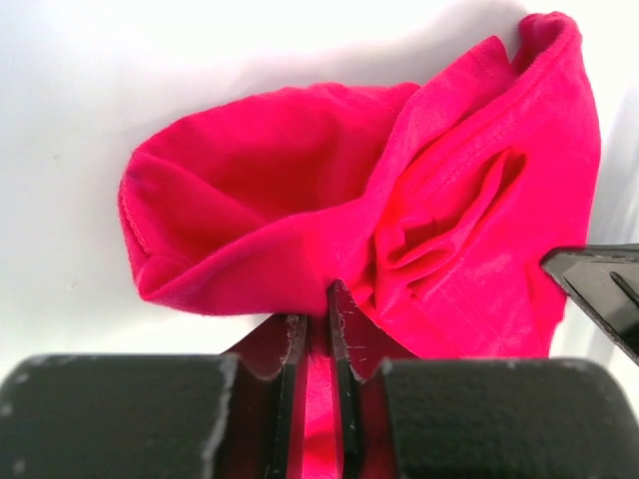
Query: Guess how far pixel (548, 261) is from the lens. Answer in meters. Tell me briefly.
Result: Close to 0.215 meters.
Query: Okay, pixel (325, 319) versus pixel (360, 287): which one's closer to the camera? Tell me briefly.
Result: Pixel (325, 319).
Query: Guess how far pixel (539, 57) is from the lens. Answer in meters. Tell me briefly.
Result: I'd estimate 0.160 meters.
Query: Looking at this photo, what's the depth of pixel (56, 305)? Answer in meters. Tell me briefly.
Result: That's 0.121 meters.
